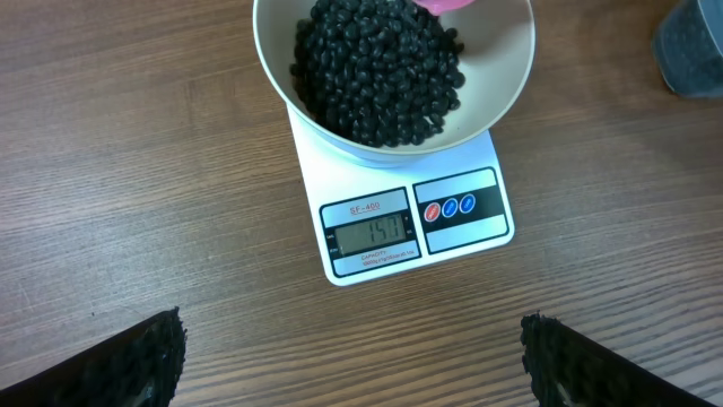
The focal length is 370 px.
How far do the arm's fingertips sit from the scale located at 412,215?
It's 7.5 in.
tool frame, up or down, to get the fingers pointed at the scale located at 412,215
In gripper coordinates, pointing straight at the scale located at 412,215 requires the gripper to move down.
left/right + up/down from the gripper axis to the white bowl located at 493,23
It's 3.5 in to the right and 2.9 in up.
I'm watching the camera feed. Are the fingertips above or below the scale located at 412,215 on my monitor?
The fingertips appear below the scale located at 412,215 in the image.
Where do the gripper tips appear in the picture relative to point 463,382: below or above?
The gripper tips appear above point 463,382 in the picture.
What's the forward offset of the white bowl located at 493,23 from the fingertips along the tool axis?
Estimated 8.3 in.
